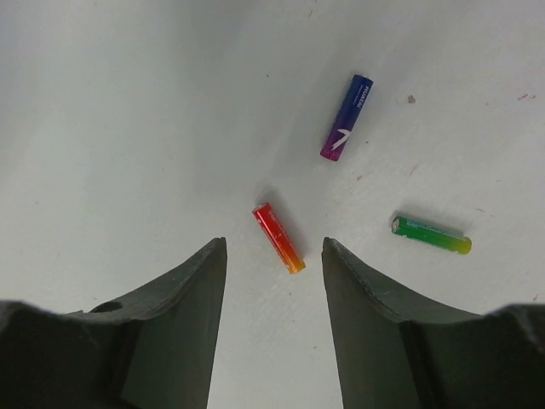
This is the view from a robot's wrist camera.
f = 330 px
Q: The surface at (182, 343) and the surface at (512, 213): how much farther off is the second one?
A: approx. 10.5 cm
Q: Tell me the distance between the camera and the surface at (62, 131).
A: approx. 17.7 cm
Q: In this photo, does the surface at (218, 198) lie less than 40 cm from the point the shot was taken from? Answer yes or no.
A: yes
Q: Need depth of the surface at (347, 204) from the camera.
A: approx. 18.5 cm
Q: Check whether the distance from the camera to the surface at (498, 265) exceeds 8 cm. Answer yes or no.
A: yes
Q: Could you work out the distance between the surface at (498, 265) and the surface at (182, 343)?
A: approx. 19.1 cm
Q: camera to the surface at (37, 65) distance pls
A: approx. 16.8 cm
Q: What distance is there between the surface at (62, 131) and the surface at (37, 65)?
A: approx. 3.4 cm
